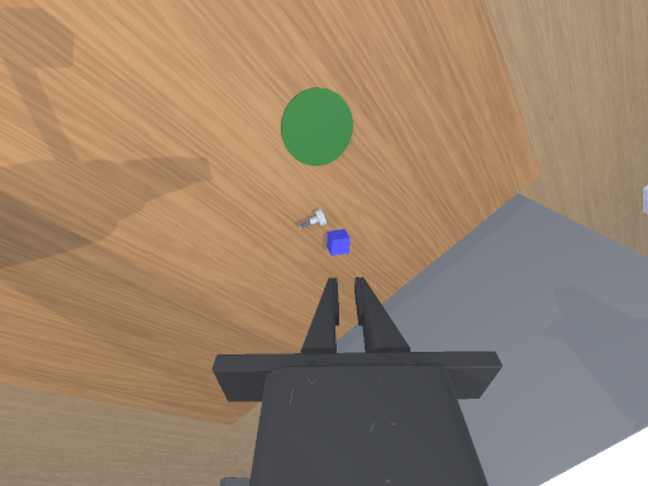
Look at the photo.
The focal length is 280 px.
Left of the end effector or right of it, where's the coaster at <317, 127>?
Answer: Left
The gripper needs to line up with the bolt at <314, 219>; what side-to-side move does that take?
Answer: 23 mm left
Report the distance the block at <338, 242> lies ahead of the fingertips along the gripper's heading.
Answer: 262 mm
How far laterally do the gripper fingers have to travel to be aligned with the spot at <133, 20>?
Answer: 194 mm left
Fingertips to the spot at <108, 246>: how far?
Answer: 398 mm
